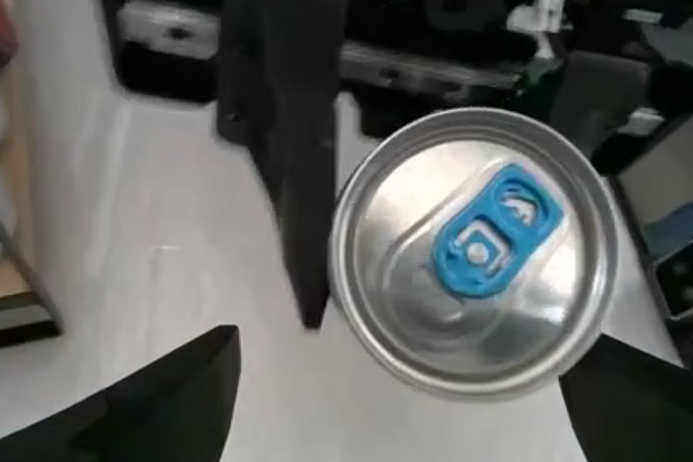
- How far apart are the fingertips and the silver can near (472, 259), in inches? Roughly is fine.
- about 1 in
